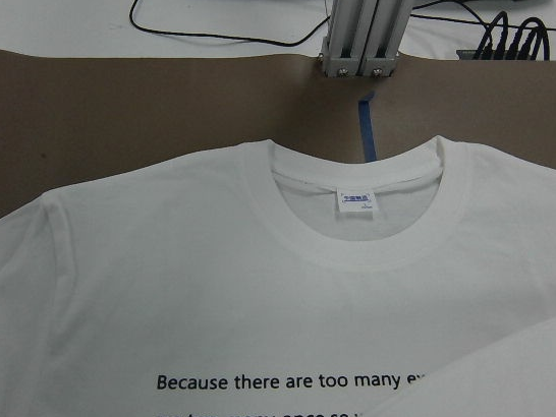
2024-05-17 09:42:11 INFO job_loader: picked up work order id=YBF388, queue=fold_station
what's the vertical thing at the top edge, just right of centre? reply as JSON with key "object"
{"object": "metal post"}
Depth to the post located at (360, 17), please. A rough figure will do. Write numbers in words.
thirty-nine centimetres
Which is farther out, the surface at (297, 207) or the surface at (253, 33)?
the surface at (253, 33)
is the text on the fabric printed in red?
no, it's black
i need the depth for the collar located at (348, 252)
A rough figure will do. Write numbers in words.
thirty-six centimetres
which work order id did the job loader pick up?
YBF388
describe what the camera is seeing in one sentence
A white T-shirt with black printed text lies on a brown surface, its sleeve or a fold covering part of the text, with a metal post and black cables behind it.
